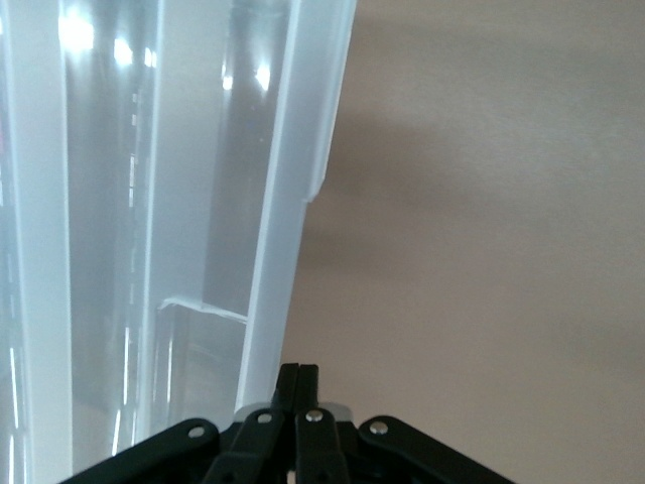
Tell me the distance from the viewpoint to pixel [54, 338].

Approximately 19.5 cm.

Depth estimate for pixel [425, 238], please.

Looks like 30.5 cm.

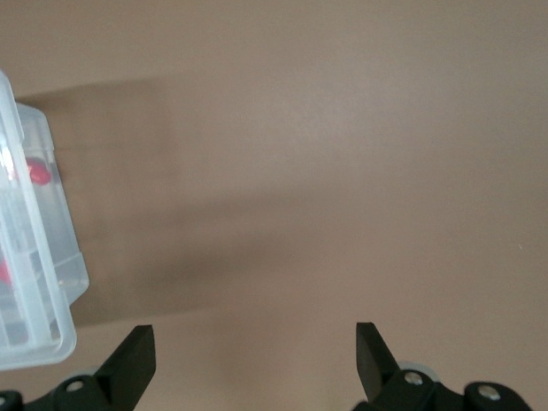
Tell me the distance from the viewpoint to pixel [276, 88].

Approximately 57.4 cm.

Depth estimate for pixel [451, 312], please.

Looks like 61.9 cm.

